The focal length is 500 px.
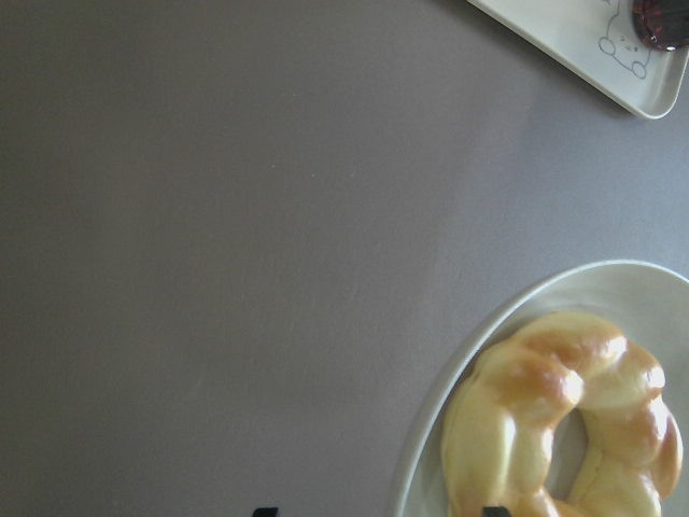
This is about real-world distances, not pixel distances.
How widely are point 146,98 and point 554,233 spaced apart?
0.31m

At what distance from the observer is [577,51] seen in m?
0.40

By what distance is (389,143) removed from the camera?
0.34 metres

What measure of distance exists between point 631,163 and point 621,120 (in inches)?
1.50

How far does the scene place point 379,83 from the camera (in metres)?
0.33

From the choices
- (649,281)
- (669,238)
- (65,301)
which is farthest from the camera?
(669,238)

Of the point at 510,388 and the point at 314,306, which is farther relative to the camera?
the point at 314,306

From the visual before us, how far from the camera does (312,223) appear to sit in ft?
1.05

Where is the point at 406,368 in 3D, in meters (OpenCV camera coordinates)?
(0.043, 0.076, 0.355)

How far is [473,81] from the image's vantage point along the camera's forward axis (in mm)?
362

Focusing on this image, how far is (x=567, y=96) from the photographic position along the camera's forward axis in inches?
15.67

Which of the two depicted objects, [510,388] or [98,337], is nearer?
[510,388]

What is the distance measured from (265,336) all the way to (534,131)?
0.841 ft

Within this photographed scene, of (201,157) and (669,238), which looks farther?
(669,238)

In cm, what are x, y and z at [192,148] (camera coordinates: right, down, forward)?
(-8.8, -6.5, 28.9)

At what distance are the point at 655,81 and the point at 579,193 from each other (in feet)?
0.43

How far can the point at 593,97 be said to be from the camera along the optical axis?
409mm

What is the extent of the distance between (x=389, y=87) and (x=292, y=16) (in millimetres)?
76

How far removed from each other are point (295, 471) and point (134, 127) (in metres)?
0.23

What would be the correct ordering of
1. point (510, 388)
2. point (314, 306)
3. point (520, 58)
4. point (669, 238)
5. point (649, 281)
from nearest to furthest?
point (510, 388) → point (649, 281) → point (314, 306) → point (520, 58) → point (669, 238)

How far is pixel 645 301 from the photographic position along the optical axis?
18.3 centimetres

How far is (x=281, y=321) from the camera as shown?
0.32 metres

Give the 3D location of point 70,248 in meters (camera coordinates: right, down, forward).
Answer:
(-0.147, -0.007, 0.267)
